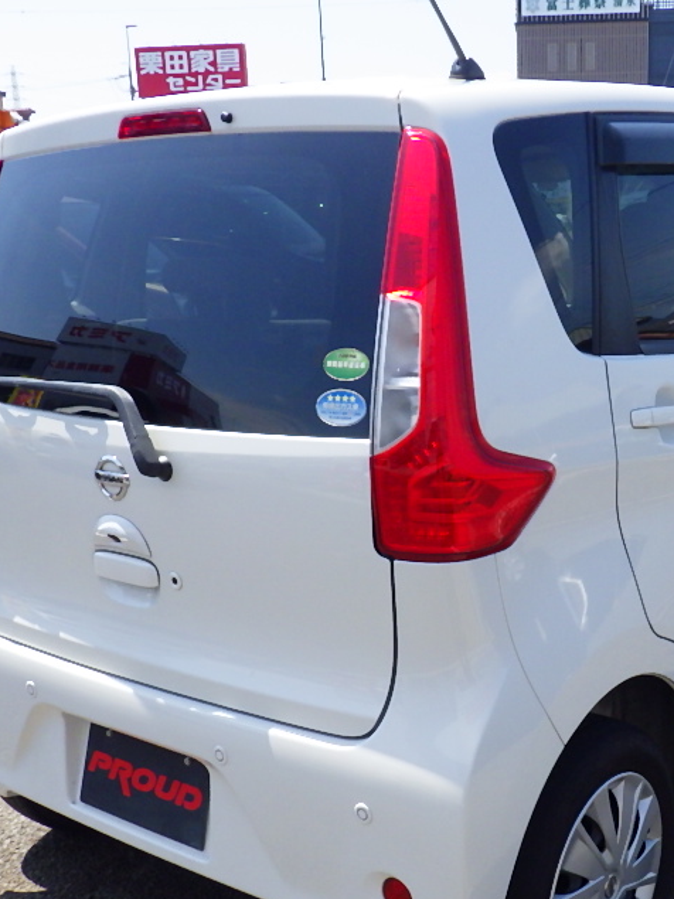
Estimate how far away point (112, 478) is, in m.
1.897
